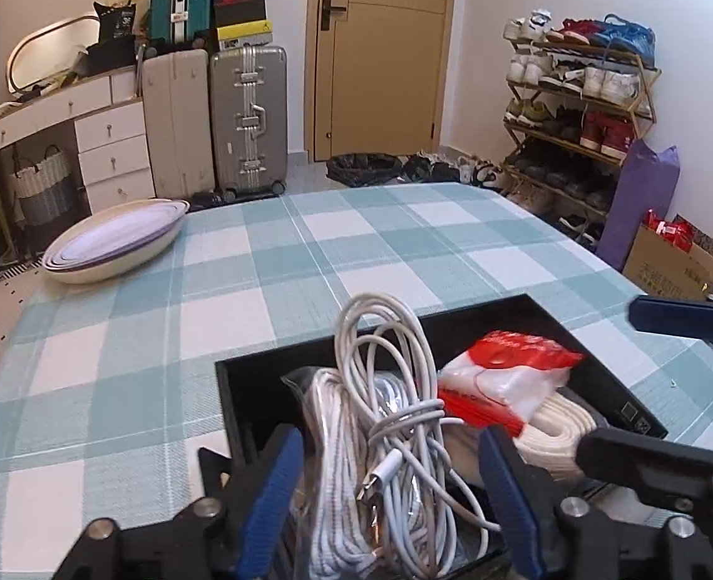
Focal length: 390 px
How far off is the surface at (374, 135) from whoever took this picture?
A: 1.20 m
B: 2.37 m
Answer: B
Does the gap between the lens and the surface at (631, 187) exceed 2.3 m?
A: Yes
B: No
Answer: B
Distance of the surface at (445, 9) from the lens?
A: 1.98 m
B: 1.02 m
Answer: A
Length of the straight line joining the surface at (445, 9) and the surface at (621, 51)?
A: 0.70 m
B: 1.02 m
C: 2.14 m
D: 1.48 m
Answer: D
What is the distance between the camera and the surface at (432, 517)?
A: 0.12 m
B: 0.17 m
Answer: A
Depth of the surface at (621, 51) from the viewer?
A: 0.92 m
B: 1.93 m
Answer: A
